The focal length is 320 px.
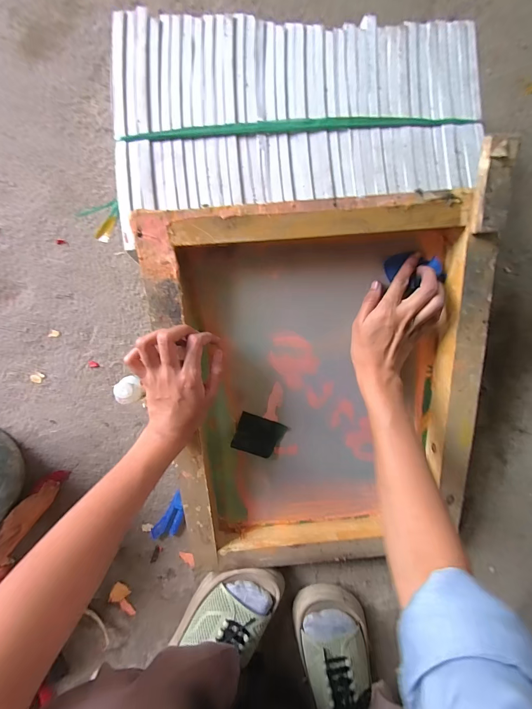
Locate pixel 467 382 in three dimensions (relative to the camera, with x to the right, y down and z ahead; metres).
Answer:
(0.245, 0.034, 0.383)

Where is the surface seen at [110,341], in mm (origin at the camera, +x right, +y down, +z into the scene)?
(-238, -21, 483)

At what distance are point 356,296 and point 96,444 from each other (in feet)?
1.409

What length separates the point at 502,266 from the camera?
1.730 ft

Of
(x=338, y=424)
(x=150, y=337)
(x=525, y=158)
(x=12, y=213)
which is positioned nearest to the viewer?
(x=150, y=337)

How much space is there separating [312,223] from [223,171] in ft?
0.418

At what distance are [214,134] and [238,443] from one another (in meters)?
0.380

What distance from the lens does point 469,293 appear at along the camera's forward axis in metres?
0.349

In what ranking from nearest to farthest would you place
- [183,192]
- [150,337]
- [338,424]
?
[150,337] → [183,192] → [338,424]

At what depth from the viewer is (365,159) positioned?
0.371m

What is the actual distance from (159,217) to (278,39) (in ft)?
0.885

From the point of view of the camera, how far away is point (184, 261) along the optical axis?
352mm

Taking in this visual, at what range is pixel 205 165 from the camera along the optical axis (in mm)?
360

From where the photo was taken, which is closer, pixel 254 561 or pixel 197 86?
pixel 197 86

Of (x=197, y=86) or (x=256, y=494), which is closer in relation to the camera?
(x=197, y=86)

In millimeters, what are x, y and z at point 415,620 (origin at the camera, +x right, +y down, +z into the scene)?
(115, 204, 243)

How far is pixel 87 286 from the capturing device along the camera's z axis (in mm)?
482

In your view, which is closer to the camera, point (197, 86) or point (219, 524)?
point (197, 86)

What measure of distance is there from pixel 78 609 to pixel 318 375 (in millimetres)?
314

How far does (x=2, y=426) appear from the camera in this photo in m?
0.470

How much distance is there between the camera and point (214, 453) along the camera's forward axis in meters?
0.432

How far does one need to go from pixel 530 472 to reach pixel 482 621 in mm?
395

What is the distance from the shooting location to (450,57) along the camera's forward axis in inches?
15.10
